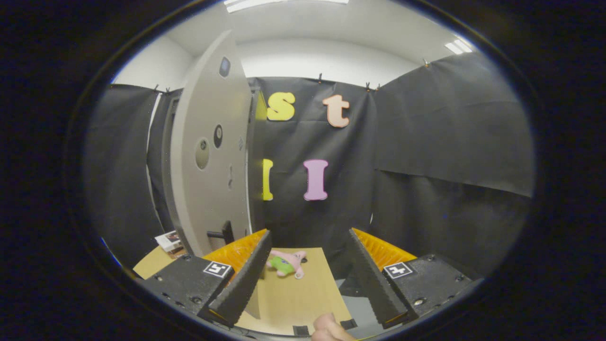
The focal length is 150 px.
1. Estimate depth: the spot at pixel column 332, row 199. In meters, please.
1.067 m
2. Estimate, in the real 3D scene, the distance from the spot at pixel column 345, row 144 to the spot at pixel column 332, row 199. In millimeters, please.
445 mm
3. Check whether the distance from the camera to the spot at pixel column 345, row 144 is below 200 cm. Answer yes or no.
Yes
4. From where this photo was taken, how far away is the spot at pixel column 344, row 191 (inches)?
42.0 in
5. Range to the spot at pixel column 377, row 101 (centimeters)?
94.0 cm
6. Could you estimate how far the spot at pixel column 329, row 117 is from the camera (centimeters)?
99.5 cm
